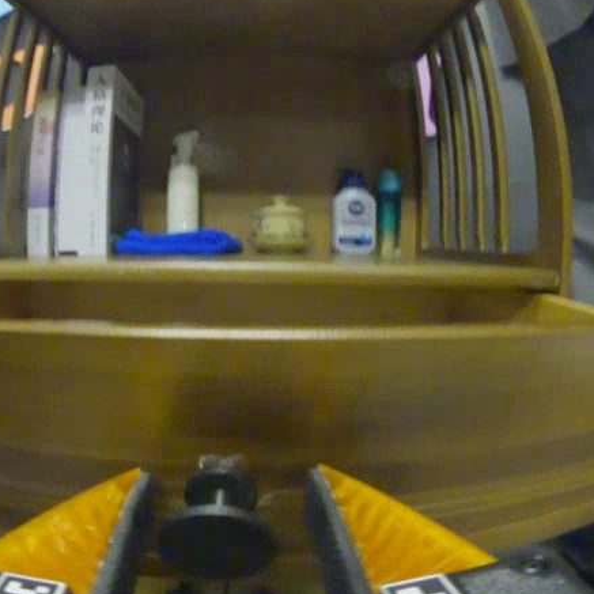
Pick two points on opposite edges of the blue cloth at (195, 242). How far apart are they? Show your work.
Real span ≈ 14.5 cm
Endpoints: (119, 241), (240, 243)
Apparent span = √((240 − 119)² + (243 − 241)²) = 121 px
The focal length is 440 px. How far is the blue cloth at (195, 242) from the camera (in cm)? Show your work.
Depth = focal length × real span / apparent span = 440 × 14.5 / 121 = 52.7 cm
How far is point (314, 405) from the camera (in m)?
0.141
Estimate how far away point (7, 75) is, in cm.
38.2
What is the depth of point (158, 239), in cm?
50.9
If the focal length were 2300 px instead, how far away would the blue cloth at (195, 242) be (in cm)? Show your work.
Depth = focal length × real span / apparent span = 2300 × 14.5 / 121 = 275.6 cm
